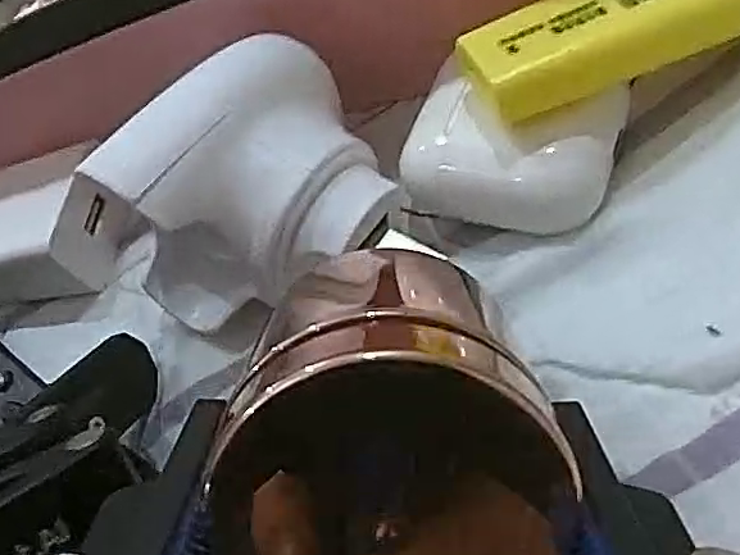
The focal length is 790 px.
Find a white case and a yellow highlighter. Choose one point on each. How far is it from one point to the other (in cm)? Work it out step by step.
White case: at (513, 168), depth ≈ 14.6 cm
Yellow highlighter: at (668, 5), depth ≈ 14.1 cm
Difference in the image plane ≈ 4.4 cm
Depth difference = 14.6 − 14.1 = 0.5 cm
Distance = √(difference in the image plane² + depth difference²) = √(4.4² + 0.5²) = 4.4 cm
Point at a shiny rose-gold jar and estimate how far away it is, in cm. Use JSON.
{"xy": [391, 460], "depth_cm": 8.7}
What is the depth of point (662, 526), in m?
0.085
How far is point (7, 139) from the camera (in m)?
0.214
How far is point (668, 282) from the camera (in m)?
0.134
